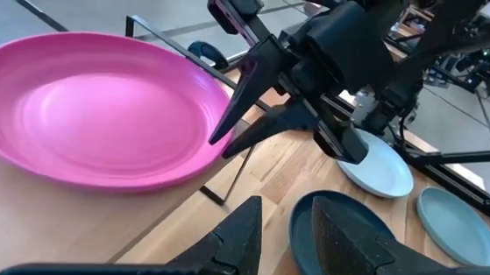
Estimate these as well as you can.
I need to point straight at the pink plate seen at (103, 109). How much left/right, how much up/down? Report lengths in inches. Answer in JSON. Count right and down as positive.
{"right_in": -6.1, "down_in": -0.5}

How far must the jaws travel forward to reach the level of the pink plate? Report lengths in inches. Answer in JSON.
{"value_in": 6.1}

